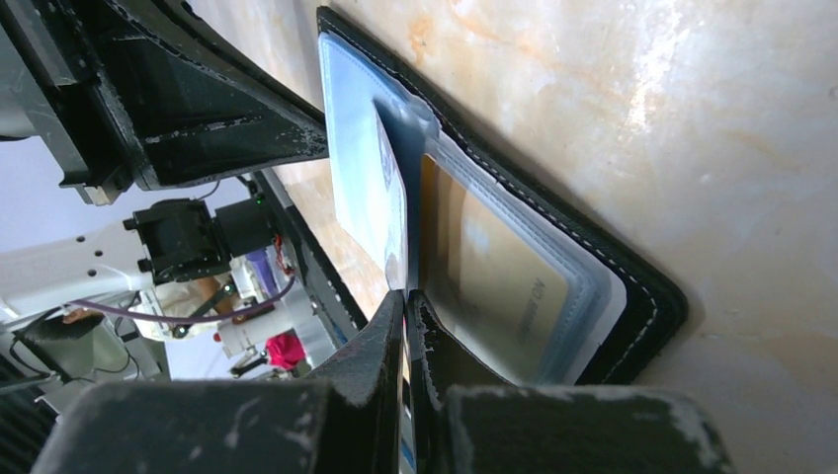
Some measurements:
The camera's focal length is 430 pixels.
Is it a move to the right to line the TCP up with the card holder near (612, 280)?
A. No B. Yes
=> B.
